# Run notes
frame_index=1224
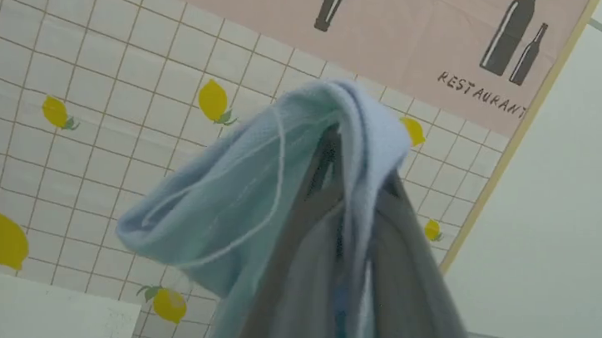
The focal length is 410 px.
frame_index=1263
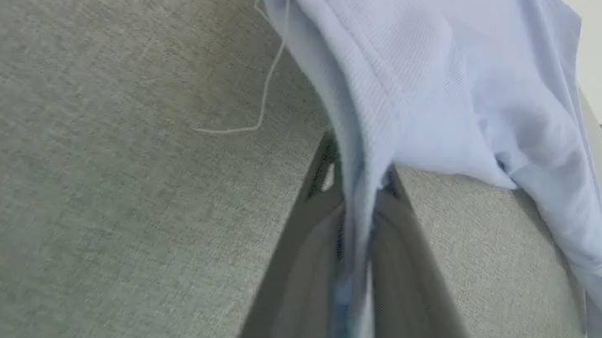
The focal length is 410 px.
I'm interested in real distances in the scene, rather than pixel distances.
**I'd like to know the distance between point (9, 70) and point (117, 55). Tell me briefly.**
About 1.1 inches, straight-line.

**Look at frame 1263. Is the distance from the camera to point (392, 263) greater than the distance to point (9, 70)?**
Nope

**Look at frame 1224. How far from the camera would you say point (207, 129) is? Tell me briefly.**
Roughly 22.8 inches.

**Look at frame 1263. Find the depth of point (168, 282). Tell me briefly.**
About 5.7 inches from the camera.

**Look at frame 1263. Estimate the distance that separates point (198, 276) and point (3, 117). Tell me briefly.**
Roughly 3.1 inches in a straight line.

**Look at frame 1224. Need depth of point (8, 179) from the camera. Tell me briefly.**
Its depth is about 22.9 inches.

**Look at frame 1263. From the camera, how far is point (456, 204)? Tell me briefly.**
Its depth is about 9.9 inches.

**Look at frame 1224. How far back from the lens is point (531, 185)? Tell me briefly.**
It's about 36.1 inches away.

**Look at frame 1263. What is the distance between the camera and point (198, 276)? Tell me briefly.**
Maybe 6.0 inches.

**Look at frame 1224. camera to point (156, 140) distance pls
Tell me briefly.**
22.7 inches or so.

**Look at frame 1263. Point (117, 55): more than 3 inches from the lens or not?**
Yep

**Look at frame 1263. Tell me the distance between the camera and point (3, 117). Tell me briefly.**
Roughly 4.5 inches.

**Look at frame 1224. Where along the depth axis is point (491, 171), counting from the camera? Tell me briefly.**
It's roughly 26.6 inches from the lens.

